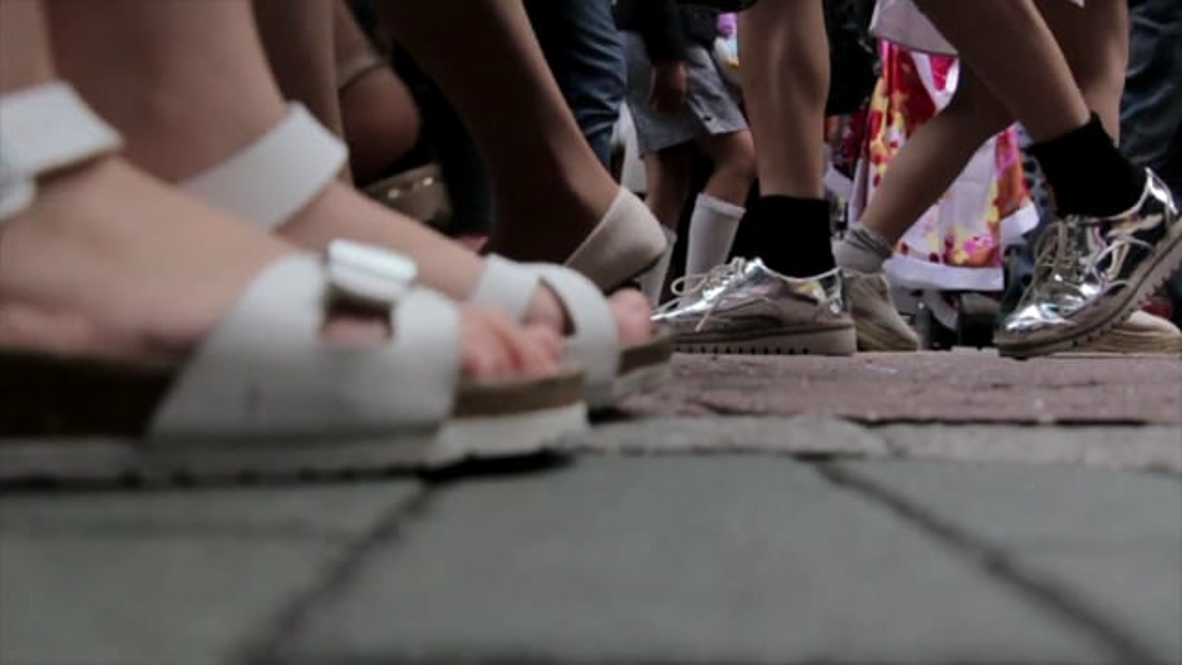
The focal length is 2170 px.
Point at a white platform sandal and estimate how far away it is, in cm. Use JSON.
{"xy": [501, 281], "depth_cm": 119.1}
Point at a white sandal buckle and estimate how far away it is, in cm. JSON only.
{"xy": [370, 272], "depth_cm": 102.4}
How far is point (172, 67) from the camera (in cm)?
108.2
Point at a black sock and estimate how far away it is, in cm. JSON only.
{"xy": [1090, 172], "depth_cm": 204.7}
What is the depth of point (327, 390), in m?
1.000
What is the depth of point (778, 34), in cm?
210.9
